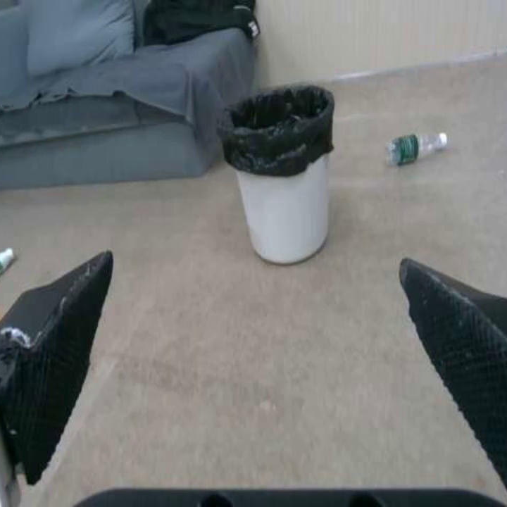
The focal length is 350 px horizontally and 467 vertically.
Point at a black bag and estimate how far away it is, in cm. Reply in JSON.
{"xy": [276, 132], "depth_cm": 68.9}
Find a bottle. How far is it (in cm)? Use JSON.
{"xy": [405, 150], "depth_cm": 99.8}
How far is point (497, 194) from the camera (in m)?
0.829
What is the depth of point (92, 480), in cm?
57.1
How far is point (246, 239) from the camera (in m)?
0.947
